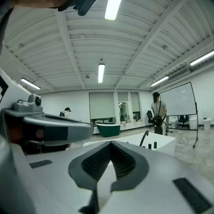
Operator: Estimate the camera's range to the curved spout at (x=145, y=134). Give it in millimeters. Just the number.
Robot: 615
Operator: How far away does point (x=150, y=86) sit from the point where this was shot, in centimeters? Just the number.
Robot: 398.4
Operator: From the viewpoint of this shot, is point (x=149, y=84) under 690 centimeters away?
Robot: yes
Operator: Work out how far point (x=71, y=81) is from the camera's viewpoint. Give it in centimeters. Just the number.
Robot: 296.0
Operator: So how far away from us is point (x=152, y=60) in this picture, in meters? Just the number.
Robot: 1.826
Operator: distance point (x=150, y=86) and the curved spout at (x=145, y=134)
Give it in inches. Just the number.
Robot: 179.9
